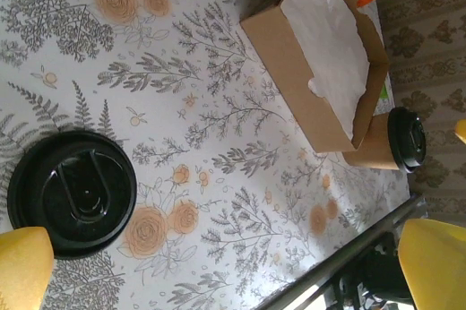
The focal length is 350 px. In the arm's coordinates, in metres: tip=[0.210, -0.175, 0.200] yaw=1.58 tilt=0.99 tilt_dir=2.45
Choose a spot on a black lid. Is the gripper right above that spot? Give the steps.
Black lid: at (73, 187)
Spot straight below the gripper: (31, 219)
Error right in the picture ~ 0.023 m
Error up in the picture ~ 0.019 m
Picture right, in the arm's axes = (cos(yaw), sin(yaw)) = (cos(1.58), sin(1.58)) = (-0.009, 1.000)
Picture up, in the arm's axes = (-sin(yaw), cos(yaw)) = (-1.000, -0.009)
Move = error right * picture right + error up * picture up = 0.023 * (-0.009, 1.000) + 0.019 * (-1.000, -0.009) = (-0.019, 0.023) m
Goal = tip + move = (0.210, -0.175) + (-0.019, 0.023) = (0.191, -0.152) m
Distance to move = sqrt((-0.019)**2 + 0.023**2) = 0.030 m
Lined up (within 0.02 m)? 0.030 >= 0.02, so no
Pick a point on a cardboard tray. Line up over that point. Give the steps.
Cardboard tray: at (267, 29)
Spot straight below the gripper: (31, 219)
Error right in the picture ~ 0.217 m
Error up in the picture ~ 0.194 m
Picture right, in the arm's axes = (cos(yaw), sin(yaw)) = (cos(1.58), sin(1.58)) = (-0.009, 1.000)
Picture up, in the arm's axes = (-sin(yaw), cos(yaw)) = (-1.000, -0.009)
Move = error right * picture right + error up * picture up = 0.217 * (-0.009, 1.000) + 0.194 * (-1.000, -0.009) = (-0.196, 0.215) m
Goal = tip + move = (0.210, -0.175) + (-0.196, 0.215) = (0.014, 0.040) m
Distance to move = sqrt((-0.196)**2 + 0.215**2) = 0.291 m
Lined up to begin with (within 0.02 m)? 0.291 >= 0.02, so no
